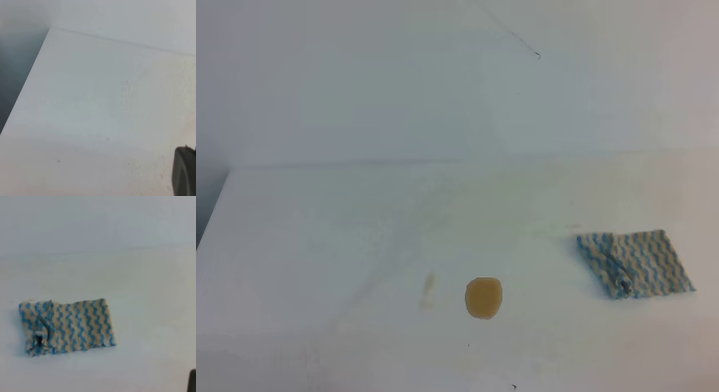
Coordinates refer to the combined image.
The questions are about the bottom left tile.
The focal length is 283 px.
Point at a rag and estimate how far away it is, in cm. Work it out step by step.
Location: (65, 325)
Edge pixels: (23, 329), (111, 320)
Size in pixels = sqrt((111 - 23)^2 + (329 - 320)^2) = 88 px
True size: about 12.4 cm
Distance = focal length * true size / size in pixels = 283 * 12.4 / 88 = 39.9 cm
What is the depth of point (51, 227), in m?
0.569
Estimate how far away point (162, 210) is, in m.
0.550
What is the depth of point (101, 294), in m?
0.464
